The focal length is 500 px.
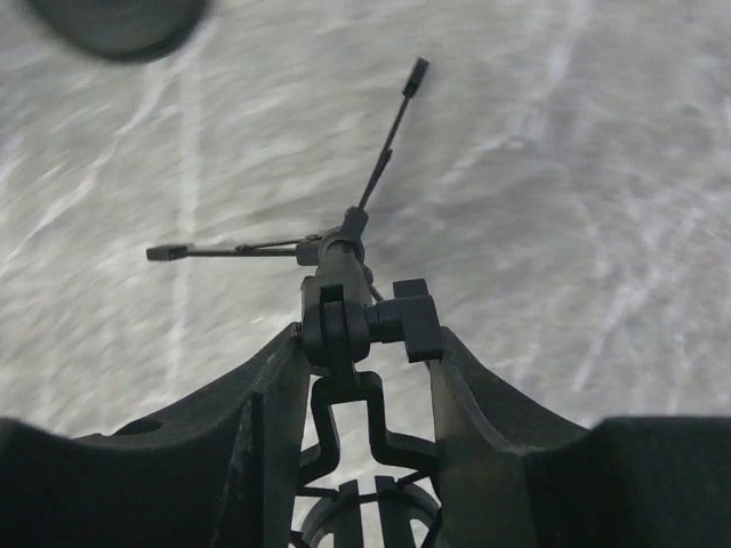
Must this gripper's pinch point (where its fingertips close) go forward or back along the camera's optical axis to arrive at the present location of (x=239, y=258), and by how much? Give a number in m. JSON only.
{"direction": "forward", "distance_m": 0.164}

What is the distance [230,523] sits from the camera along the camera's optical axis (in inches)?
2.78

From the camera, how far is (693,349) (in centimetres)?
34.8

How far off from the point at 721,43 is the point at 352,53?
25.0 centimetres

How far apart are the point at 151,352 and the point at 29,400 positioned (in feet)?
0.261

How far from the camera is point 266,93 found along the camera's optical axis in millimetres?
301

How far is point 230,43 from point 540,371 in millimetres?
291

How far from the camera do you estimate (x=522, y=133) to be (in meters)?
0.317

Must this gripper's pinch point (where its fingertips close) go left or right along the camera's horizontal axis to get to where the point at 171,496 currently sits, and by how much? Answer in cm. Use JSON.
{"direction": "left", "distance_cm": 2.2}

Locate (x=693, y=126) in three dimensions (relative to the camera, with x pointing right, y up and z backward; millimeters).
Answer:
(225, 101, -325)

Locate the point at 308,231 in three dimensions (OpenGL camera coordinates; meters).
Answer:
(-0.035, 0.027, -0.314)

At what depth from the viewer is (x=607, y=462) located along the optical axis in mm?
31

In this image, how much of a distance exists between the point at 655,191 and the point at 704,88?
0.076 meters

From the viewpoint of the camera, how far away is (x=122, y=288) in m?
0.310

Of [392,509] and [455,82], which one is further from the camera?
[455,82]

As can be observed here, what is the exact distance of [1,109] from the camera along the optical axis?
0.291 meters

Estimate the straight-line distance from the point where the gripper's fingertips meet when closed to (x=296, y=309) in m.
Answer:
0.177

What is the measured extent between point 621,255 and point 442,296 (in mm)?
129

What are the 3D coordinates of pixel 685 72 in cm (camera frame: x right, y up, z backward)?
(21.6, 13.6, -32.0)

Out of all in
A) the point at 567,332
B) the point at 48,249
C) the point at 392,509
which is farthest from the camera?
the point at 567,332

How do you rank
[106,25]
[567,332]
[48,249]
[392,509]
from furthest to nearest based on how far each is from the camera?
[567,332] > [48,249] > [106,25] > [392,509]

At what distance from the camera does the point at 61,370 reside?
1.030ft

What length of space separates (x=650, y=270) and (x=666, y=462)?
1.168 feet

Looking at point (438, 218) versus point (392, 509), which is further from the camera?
point (438, 218)

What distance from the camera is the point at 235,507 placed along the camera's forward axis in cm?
7.3

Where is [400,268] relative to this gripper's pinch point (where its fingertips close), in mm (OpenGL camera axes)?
(21, 21, -173)

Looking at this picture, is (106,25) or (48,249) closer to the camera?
(106,25)
